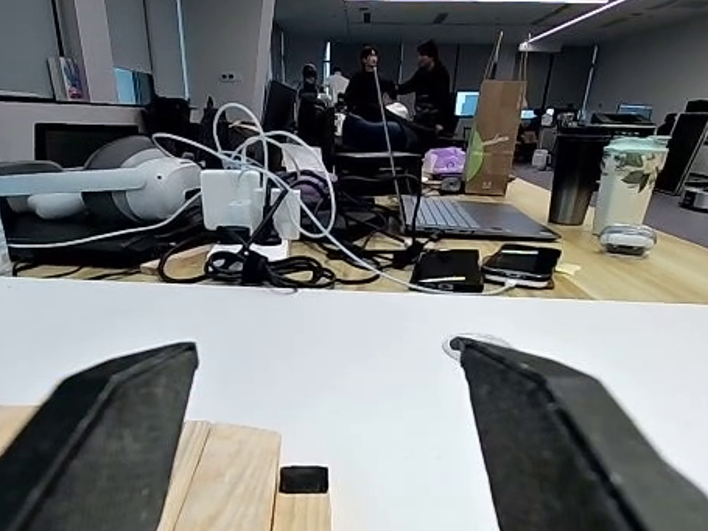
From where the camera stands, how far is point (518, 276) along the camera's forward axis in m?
0.563

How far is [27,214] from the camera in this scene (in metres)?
0.681

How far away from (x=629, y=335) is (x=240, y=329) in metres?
0.327

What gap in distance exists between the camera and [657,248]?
746 mm

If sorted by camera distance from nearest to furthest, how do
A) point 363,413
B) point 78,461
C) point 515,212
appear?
point 78,461
point 363,413
point 515,212

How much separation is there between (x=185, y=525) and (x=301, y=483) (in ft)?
0.179

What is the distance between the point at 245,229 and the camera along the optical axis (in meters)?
0.594

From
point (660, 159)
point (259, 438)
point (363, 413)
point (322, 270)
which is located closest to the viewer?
point (259, 438)

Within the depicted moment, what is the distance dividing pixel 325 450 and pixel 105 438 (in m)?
0.197

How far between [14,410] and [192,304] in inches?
8.53

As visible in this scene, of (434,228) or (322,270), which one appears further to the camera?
(434,228)

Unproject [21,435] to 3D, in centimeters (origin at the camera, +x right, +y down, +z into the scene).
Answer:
(-4.4, 2.2, 5.8)

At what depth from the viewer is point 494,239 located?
2.601ft

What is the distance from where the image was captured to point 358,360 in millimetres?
344

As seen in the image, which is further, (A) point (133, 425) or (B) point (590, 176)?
(B) point (590, 176)

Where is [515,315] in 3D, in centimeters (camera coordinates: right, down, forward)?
(14.9, 4.7, 44.2)

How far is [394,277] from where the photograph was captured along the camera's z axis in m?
0.544

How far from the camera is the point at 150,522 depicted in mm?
75

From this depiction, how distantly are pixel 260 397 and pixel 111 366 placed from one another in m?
0.229

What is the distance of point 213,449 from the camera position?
21.2 centimetres

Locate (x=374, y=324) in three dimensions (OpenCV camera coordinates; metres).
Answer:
(0.017, 0.052, 0.408)

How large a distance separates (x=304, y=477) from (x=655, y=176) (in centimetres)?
80.4

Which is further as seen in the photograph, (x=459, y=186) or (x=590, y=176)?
(x=459, y=186)
